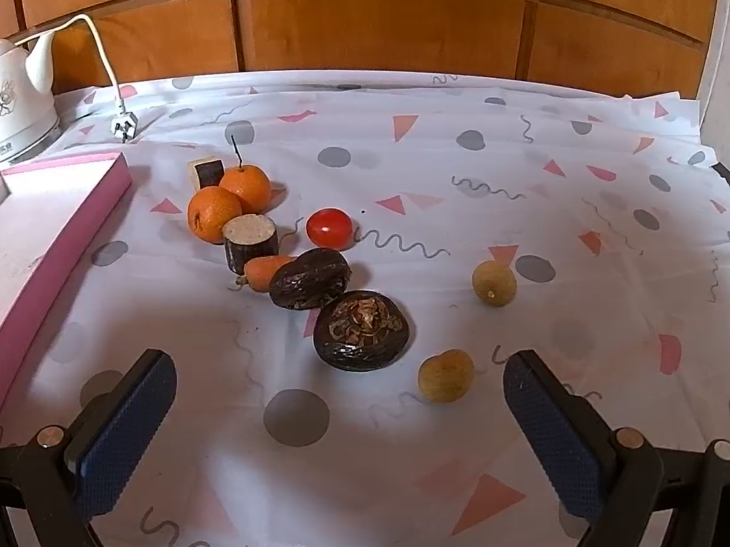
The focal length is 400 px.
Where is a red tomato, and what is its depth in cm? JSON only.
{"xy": [329, 228], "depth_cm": 26.2}
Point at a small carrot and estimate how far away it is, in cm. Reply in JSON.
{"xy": [264, 270], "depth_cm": 22.9}
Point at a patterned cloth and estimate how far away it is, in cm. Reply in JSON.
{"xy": [606, 234], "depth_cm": 27.9}
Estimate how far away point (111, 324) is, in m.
0.209
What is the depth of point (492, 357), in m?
0.200
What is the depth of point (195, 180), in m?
0.307
